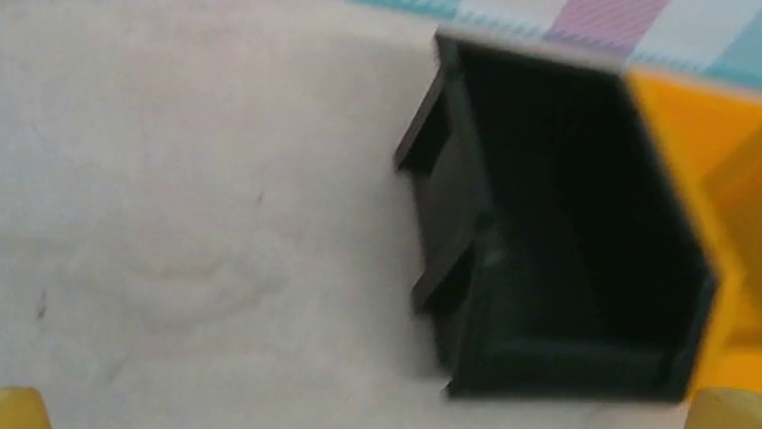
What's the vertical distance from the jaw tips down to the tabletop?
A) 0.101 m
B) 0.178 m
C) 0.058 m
B) 0.178 m
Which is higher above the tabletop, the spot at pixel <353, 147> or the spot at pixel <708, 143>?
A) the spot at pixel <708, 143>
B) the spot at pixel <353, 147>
A) the spot at pixel <708, 143>
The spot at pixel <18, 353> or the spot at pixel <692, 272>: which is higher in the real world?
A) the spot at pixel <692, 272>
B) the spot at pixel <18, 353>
A) the spot at pixel <692, 272>
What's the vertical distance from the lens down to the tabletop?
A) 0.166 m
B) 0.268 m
B) 0.268 m
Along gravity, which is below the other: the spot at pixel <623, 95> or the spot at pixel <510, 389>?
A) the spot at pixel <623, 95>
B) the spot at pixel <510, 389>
B) the spot at pixel <510, 389>
